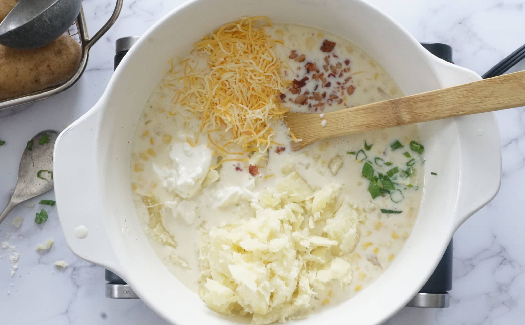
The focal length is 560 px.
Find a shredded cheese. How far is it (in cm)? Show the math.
Location: (236, 82)
Opposite edges: (232, 22), (242, 147)
Size in pixels = sqrt((242 - 232)**2 + (147 - 22)**2) = 125 px
Real size ~ 10.6 cm
Depth = focal length * real size / size in pixels = 560 * 10.6 / 125 = 47.5 cm
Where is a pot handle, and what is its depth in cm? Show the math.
Location: (476, 150)
Opposite edges: (459, 66), (481, 207)
Size in pixels = sqrt((481 - 459)**2 + (207 - 66)**2) = 143 px
Real size ~ 10.7 cm
Depth = focal length * real size / size in pixels = 560 * 10.7 / 143 = 41.9 cm
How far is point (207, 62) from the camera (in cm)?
49.2
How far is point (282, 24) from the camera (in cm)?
49.3
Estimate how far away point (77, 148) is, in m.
0.421
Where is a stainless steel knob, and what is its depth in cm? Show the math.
Location: (430, 301)
Opposite edges: (406, 304), (449, 300)
Size in pixels = sqrt((449 - 406)**2 + (304 - 300)**2) = 43 px
Real size ~ 3.5 cm
Depth = focal length * real size / size in pixels = 560 * 3.5 / 43 = 45.6 cm
